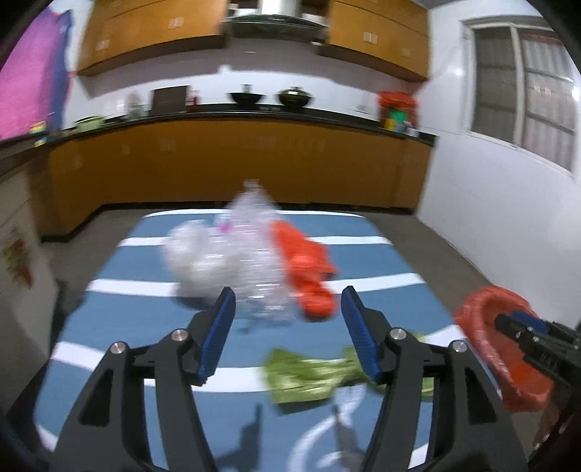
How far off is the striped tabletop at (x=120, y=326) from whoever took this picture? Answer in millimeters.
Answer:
199 mm
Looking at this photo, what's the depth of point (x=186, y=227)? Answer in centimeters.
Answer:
26.0 cm
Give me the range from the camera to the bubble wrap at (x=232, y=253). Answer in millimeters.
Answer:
231 mm
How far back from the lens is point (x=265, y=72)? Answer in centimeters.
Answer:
167.3 cm
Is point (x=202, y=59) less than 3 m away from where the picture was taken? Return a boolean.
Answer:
true
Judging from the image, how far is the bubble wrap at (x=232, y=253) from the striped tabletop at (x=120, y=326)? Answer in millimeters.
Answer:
178 mm
